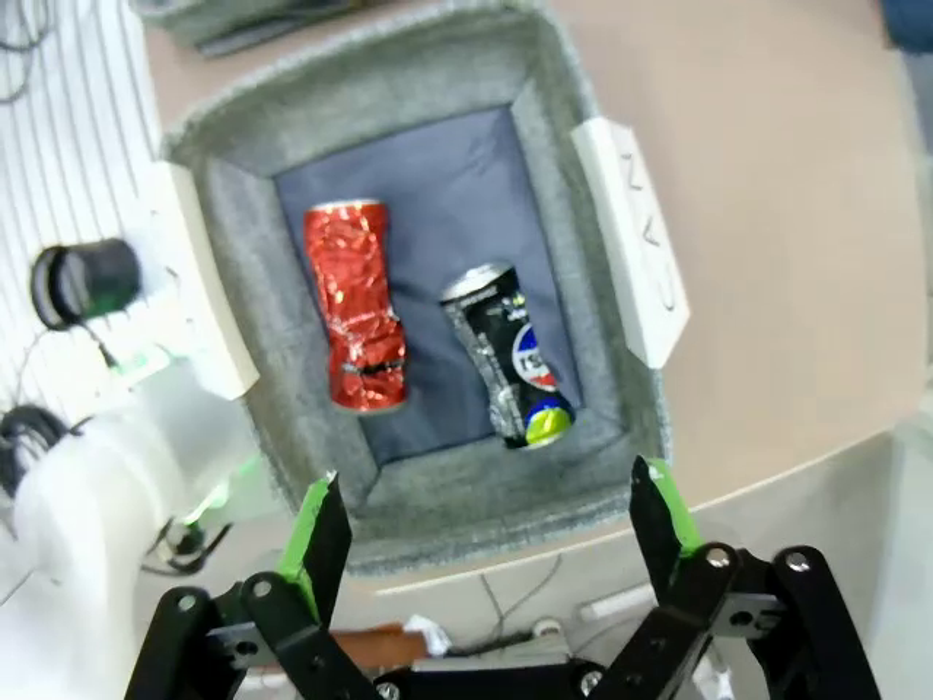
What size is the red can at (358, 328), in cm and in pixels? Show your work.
Actual size ≈ 12.3 cm
Endpoints: (342, 201), (370, 412)
Size in pixels = √((370 − 342)² + (412 − 201)²) = 213 px
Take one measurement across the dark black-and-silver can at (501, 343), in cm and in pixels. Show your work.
Actual size ≈ 11.5 cm
Endpoints: (470, 269), (545, 444)
Size in pixels = √((545 − 470)² + (444 − 269)²) = 190 px
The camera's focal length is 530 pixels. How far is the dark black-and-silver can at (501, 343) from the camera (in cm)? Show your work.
Depth = focal length × actual size / size in pixels = 530 × 11.5 / 190 = 32.1 cm
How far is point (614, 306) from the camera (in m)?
0.297
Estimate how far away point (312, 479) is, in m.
0.334
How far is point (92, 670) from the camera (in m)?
0.223
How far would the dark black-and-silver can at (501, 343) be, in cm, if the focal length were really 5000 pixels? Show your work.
Depth = focal length × actual size / size in pixels = 5000 × 11.5 / 190 = 302.6 cm
